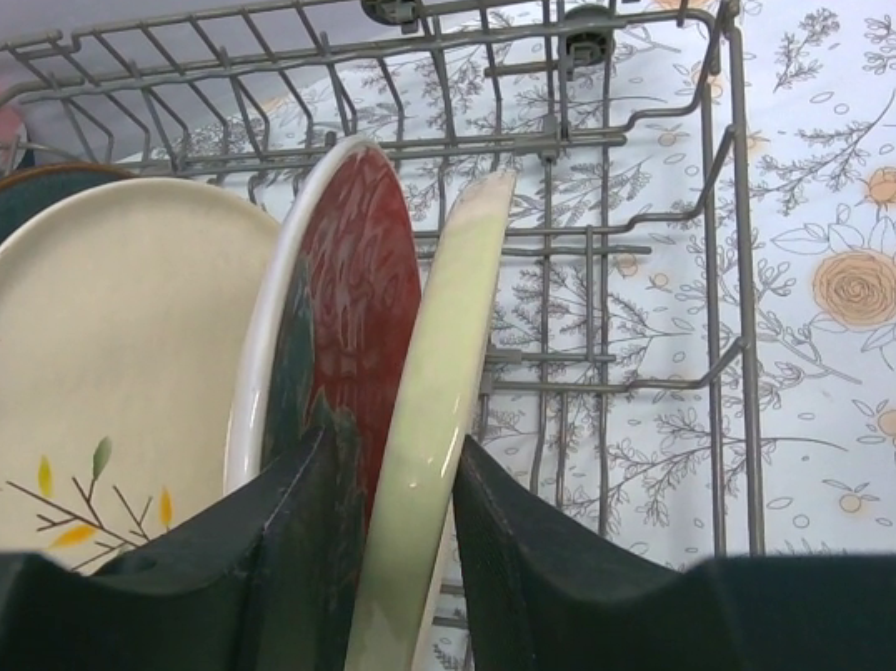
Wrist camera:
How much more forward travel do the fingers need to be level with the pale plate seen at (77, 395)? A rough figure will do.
The pale plate seen at (77, 395) is 5 centimeters ahead.

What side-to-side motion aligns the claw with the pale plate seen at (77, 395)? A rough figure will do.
10 centimeters left, approximately.

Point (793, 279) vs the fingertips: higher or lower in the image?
In the image, point (793, 279) appears higher than the fingertips.

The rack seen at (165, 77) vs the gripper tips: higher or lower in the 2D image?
The rack seen at (165, 77) is higher in the 2D image.

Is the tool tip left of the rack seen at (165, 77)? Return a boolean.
False

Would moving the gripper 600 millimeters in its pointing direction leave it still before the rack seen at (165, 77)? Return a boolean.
False

